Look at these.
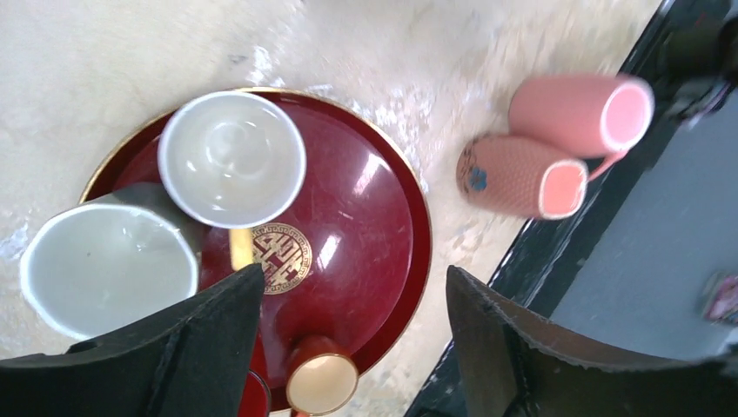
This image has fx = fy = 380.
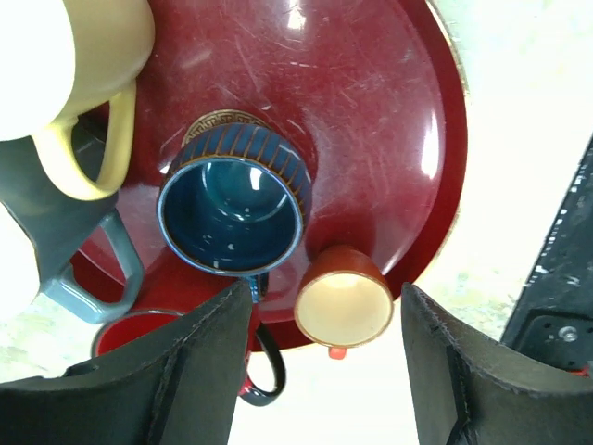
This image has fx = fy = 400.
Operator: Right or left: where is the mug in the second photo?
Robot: Left
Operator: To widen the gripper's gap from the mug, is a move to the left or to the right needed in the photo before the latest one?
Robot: Left
